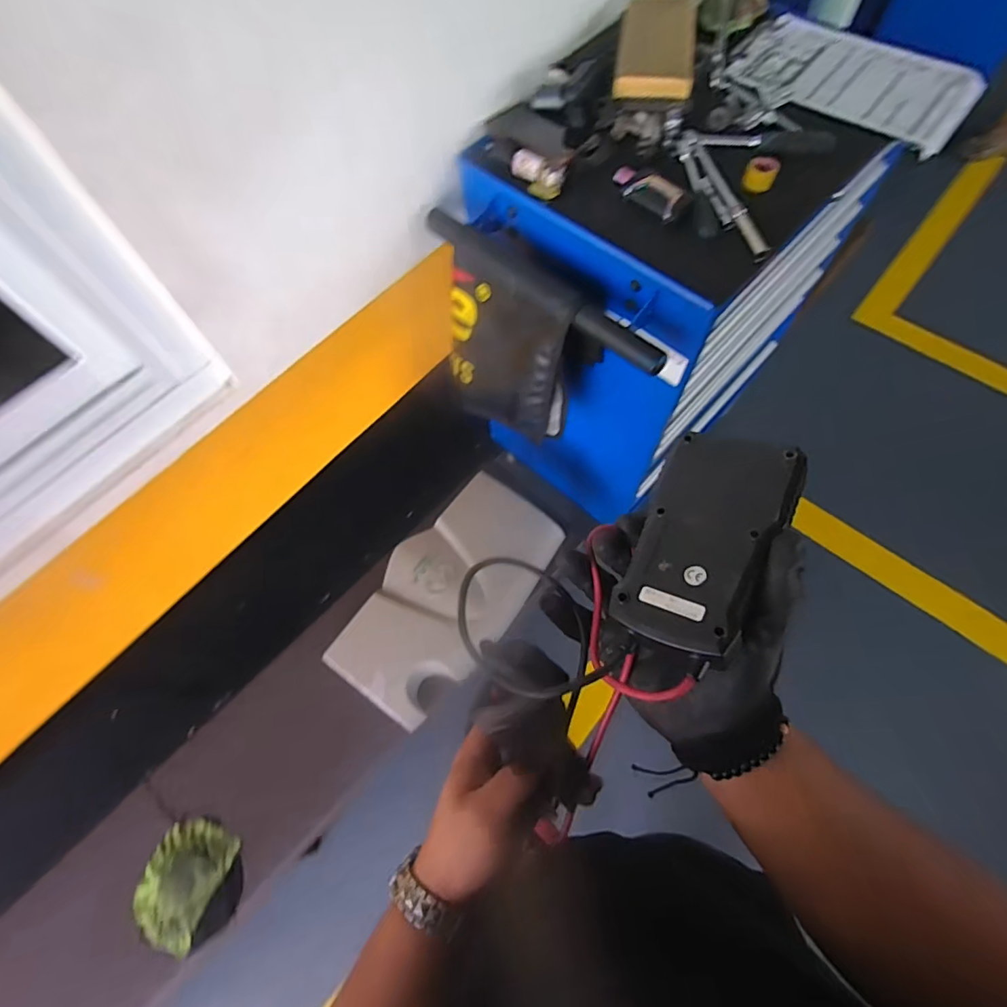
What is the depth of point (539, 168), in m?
0.735
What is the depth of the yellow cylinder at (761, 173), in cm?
73.0
